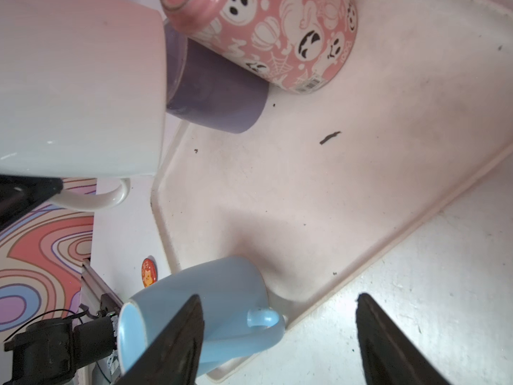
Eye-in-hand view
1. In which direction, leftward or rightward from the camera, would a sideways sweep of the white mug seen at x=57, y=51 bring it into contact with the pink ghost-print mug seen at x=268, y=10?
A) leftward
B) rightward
B
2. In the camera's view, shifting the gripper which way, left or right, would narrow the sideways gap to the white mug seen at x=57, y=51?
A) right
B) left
B
